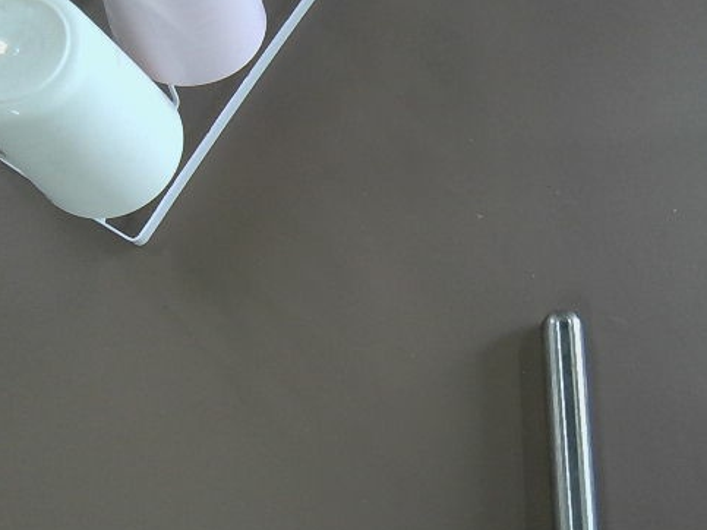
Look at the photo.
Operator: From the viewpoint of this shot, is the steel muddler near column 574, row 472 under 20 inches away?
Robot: yes
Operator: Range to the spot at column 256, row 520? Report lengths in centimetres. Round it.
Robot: 39
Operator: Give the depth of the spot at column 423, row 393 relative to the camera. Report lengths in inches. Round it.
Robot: 16
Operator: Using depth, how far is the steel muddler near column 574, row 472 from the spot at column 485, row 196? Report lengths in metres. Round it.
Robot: 0.17
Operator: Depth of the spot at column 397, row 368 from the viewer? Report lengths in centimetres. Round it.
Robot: 40
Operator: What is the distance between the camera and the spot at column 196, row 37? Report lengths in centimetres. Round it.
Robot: 31
